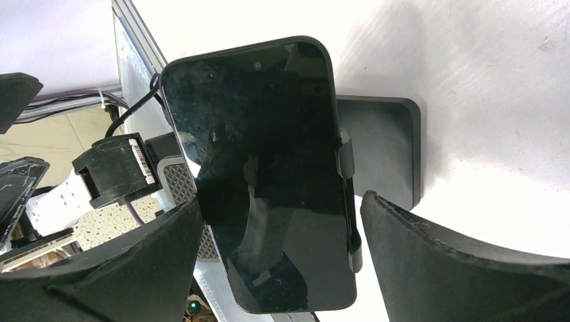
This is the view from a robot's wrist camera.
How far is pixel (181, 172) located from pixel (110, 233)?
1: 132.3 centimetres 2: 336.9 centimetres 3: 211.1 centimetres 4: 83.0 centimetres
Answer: 3
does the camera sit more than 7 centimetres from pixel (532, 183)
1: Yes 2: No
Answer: 1
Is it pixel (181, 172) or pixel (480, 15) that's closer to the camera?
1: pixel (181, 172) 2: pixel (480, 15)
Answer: 2
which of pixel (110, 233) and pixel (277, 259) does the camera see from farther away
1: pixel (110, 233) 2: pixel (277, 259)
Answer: 1
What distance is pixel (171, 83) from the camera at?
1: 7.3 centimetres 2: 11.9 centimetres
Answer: 2
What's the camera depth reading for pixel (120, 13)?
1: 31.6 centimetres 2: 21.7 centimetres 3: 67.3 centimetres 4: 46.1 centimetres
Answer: 4
